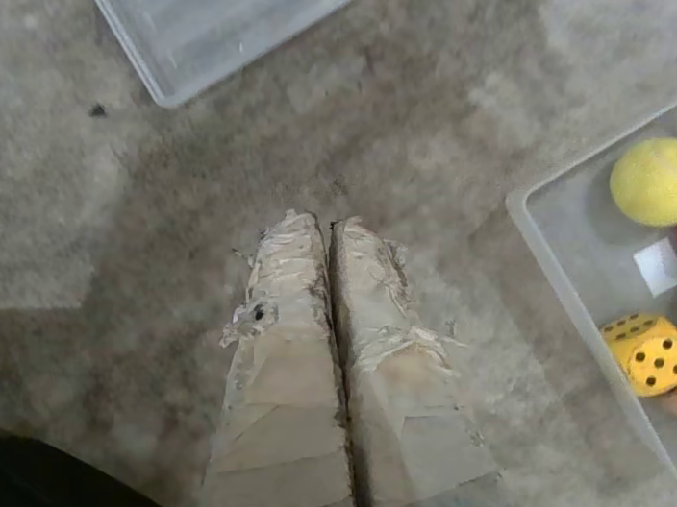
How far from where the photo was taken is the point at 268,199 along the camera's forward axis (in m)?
0.496

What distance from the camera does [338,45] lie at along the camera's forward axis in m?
0.485

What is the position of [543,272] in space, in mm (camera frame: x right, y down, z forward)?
(163, 16, 515)

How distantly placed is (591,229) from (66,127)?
42.8 cm

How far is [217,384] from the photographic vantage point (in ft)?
1.685

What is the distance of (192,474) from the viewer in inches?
20.49

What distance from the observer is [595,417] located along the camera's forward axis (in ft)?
1.756

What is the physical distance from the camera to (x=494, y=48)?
0.493 m

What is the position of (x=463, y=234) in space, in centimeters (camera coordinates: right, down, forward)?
(9.8, -1.4, 50.9)

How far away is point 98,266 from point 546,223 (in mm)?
365

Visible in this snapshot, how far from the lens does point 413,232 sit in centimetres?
50.6

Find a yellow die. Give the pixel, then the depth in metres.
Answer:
(648, 353), 0.477 metres

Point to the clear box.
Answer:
(559, 254)

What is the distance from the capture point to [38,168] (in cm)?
48.2

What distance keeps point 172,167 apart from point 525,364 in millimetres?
332

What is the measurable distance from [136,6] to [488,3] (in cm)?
27.1
